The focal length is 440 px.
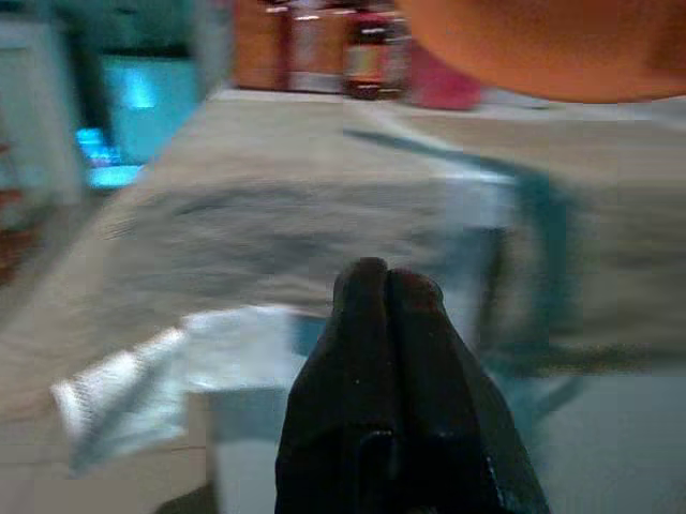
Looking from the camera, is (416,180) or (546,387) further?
(546,387)

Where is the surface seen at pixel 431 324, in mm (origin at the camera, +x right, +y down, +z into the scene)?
(14, 12, 73)

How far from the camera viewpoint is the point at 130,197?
234 millimetres

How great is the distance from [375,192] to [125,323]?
0.532 feet

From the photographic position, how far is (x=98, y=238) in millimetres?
233

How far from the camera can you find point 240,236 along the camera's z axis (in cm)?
26.3

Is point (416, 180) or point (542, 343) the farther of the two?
point (542, 343)

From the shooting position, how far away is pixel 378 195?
27.4 cm

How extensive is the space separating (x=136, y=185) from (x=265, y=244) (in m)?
0.079

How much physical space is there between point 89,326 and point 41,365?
0.093 ft

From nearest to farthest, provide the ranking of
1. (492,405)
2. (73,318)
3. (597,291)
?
(492,405), (73,318), (597,291)

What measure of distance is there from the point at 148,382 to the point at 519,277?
263 mm

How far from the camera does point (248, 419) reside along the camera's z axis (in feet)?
1.296

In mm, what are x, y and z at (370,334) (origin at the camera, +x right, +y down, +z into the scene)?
(4, 13, 71)

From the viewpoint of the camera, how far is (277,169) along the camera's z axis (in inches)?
10.63

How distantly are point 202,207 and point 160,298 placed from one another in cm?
5.8

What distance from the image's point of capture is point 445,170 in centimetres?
28.6

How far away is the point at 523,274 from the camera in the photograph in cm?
32.7

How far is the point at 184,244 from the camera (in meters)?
0.250

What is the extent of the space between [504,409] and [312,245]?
0.220 meters

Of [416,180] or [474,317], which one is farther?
[474,317]

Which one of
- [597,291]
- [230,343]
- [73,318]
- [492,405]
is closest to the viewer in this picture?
[492,405]

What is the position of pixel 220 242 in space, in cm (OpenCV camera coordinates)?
(-7.6, -0.8, 26.0)
